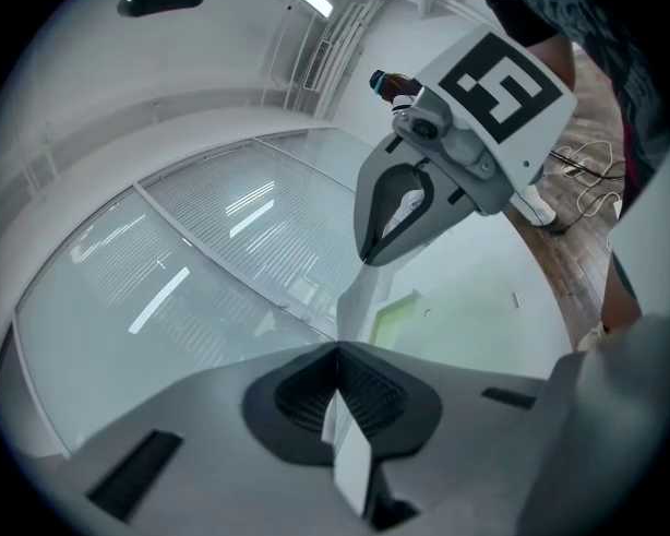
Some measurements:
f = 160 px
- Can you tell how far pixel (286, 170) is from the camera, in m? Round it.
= 1.16
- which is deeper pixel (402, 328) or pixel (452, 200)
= pixel (402, 328)
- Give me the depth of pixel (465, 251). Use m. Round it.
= 0.45
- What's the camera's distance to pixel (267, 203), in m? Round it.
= 0.89
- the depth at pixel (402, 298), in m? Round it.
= 0.55
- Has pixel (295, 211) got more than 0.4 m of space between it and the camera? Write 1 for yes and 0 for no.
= 1
